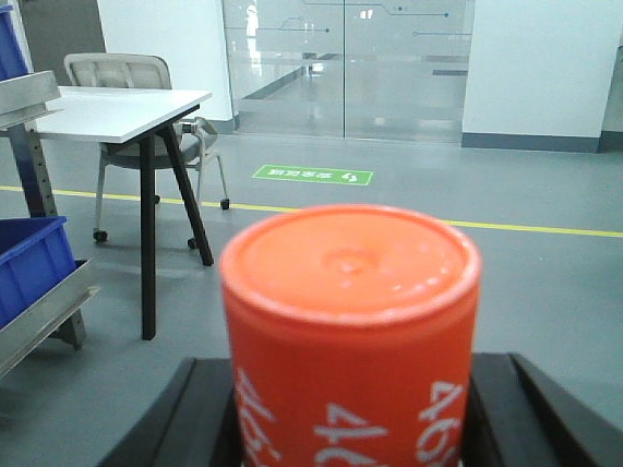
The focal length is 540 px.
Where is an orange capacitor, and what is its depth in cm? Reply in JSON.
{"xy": [351, 360], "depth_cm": 7.2}
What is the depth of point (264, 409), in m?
0.08
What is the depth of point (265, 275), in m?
0.08
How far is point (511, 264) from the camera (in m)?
2.33
